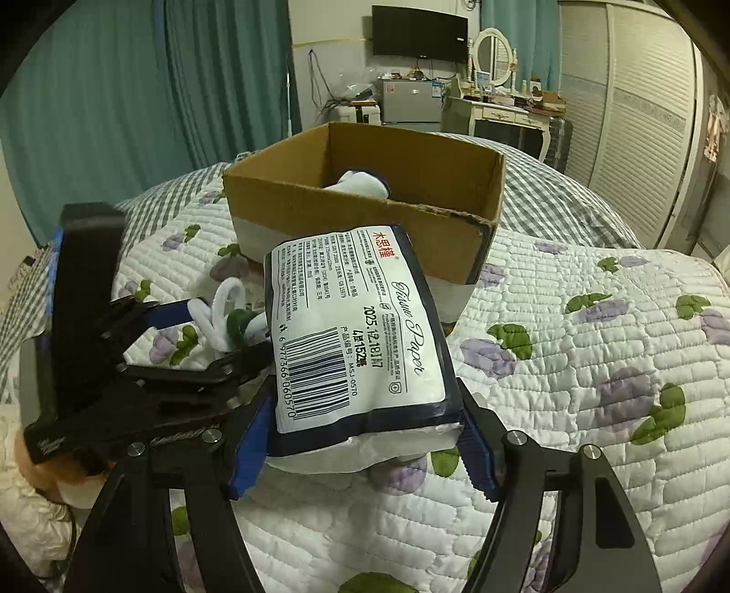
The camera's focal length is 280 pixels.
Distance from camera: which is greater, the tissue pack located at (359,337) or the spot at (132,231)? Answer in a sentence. Between the spot at (132,231) and the tissue pack located at (359,337), the one that lies farther from the camera is the spot at (132,231).
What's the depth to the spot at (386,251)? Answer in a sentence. The spot at (386,251) sits 5.0 in from the camera.
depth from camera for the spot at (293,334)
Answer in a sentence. The distance between the lens and the spot at (293,334) is 4.1 in.
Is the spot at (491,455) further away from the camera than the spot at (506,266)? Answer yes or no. No.
